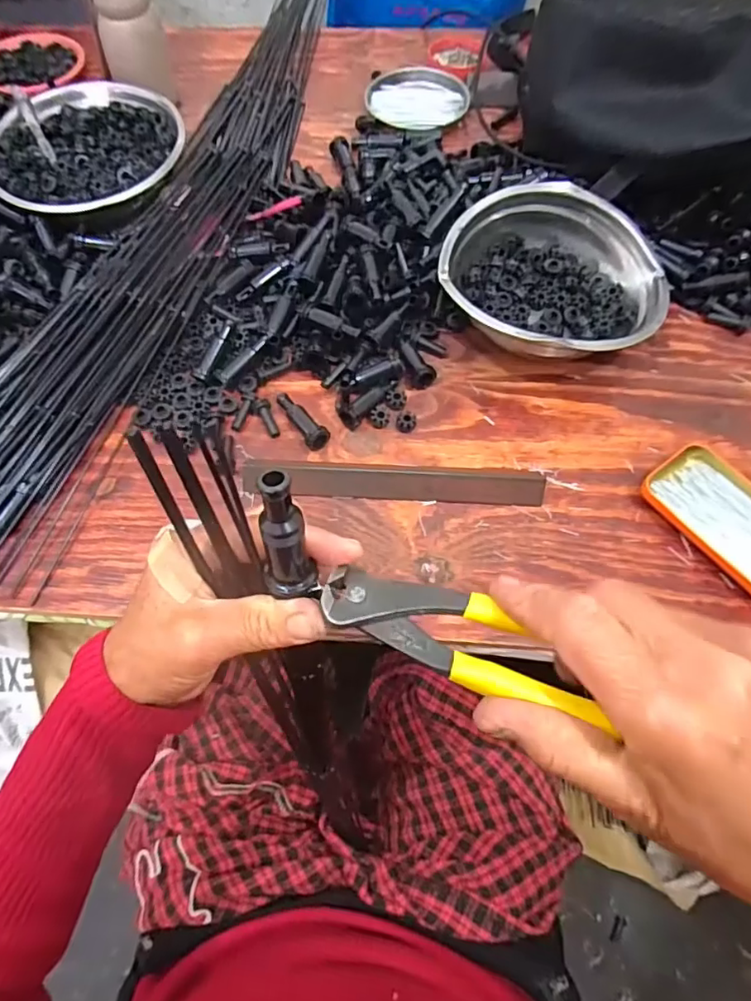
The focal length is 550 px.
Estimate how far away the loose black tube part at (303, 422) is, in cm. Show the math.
Endpoints: (279, 393), (323, 448)
True span ≈ 6.6 cm
Span in pixels = √((323 − 279)² + (448 − 393)²) = 70 px
Depth = focal length × true span / span in pixels = 550 × 6.6 / 70 = 51.9 cm
